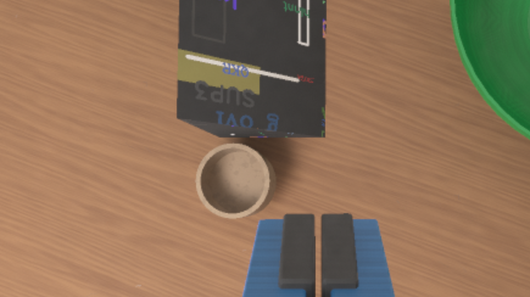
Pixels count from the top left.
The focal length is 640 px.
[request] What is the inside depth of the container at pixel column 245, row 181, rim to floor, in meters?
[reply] 0.019 m
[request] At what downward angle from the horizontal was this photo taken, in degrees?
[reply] 79 degrees
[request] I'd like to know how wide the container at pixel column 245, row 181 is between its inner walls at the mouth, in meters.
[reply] 0.034 m
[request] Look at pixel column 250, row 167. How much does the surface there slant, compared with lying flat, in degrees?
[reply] 0 degrees
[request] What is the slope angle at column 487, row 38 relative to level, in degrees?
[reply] 33 degrees
